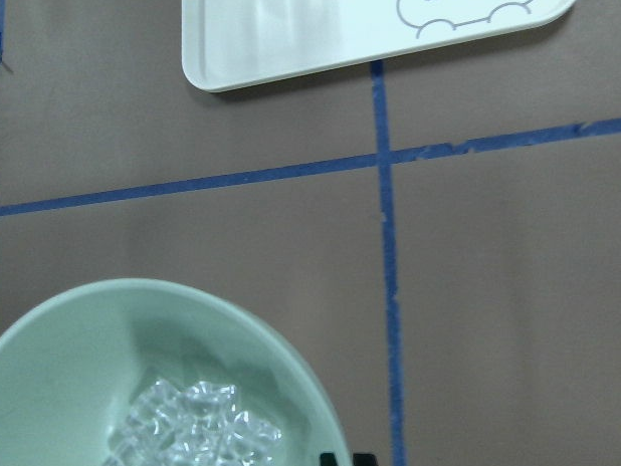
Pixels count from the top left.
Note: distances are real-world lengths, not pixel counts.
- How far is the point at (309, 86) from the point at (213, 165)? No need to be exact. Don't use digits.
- ten centimetres
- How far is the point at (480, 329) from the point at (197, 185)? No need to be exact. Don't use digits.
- twenty-five centimetres
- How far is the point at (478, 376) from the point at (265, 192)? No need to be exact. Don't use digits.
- twenty-one centimetres
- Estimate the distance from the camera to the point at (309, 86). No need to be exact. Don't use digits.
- thirty-eight centimetres
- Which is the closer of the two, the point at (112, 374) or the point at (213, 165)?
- the point at (112, 374)
